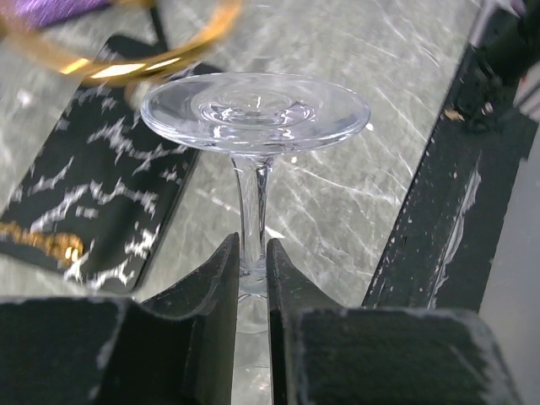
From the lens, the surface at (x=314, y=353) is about 3 centimeters away.
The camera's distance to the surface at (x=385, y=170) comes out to 39 centimeters.
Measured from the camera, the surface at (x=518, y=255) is 38 centimeters away.
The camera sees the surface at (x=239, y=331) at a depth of 32 centimeters.
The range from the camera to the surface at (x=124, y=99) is 35 centimeters.
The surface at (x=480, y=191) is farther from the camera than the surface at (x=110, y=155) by 6 centimeters.
